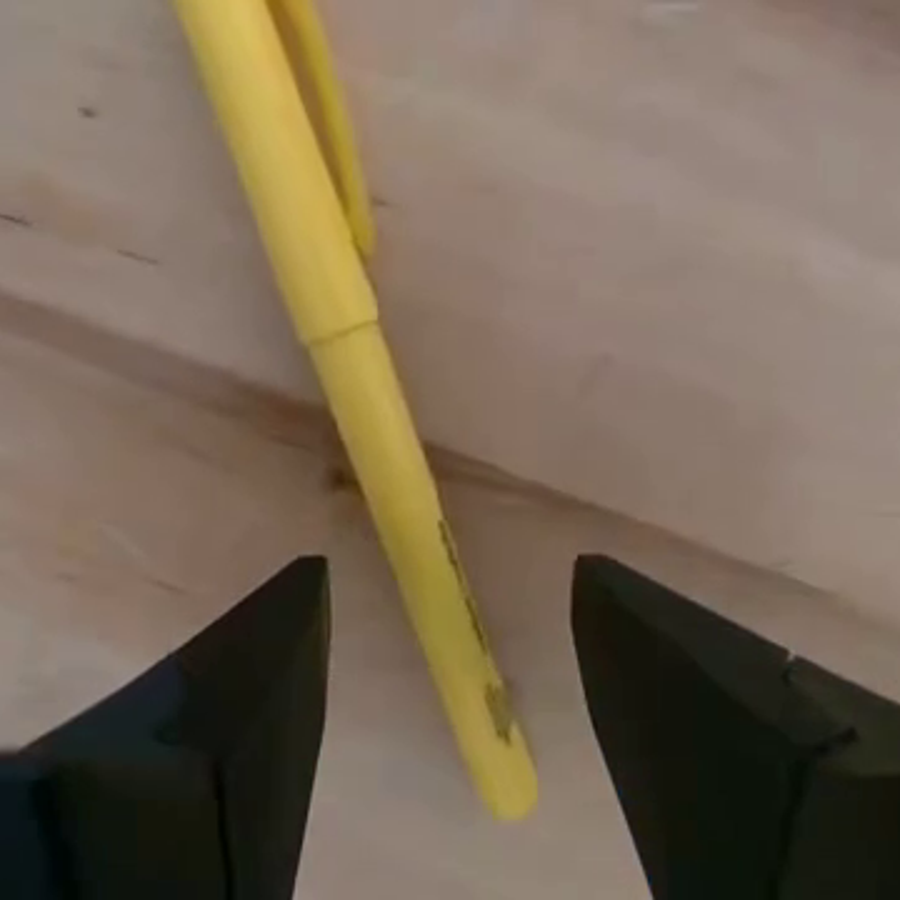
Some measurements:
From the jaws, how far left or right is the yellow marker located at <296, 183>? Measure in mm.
Roughly 22 mm to the left for the yellow marker located at <296, 183>.
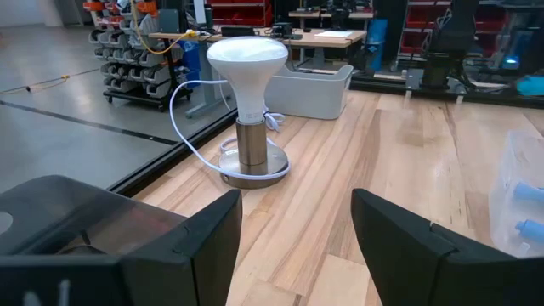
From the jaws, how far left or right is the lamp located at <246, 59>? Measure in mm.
Roughly 40 mm to the left for the lamp located at <246, 59>.
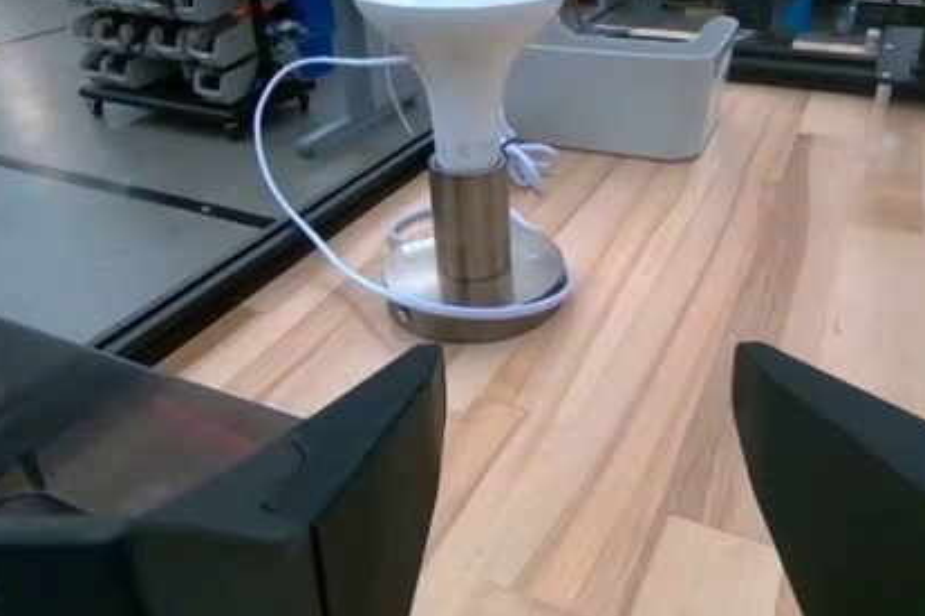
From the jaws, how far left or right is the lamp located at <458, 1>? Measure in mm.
Roughly 40 mm to the left for the lamp located at <458, 1>.
